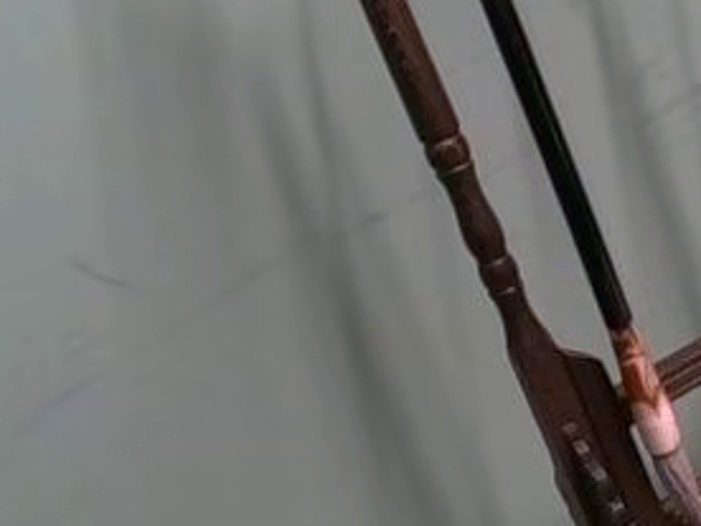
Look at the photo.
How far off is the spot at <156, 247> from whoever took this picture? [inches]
14.4 in
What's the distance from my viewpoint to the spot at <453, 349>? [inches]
15.7 in
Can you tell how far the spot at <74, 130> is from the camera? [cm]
35.3 cm
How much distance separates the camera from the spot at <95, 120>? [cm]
35.4 cm
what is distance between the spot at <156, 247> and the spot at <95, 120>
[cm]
4.9 cm
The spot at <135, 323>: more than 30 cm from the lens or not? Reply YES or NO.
YES
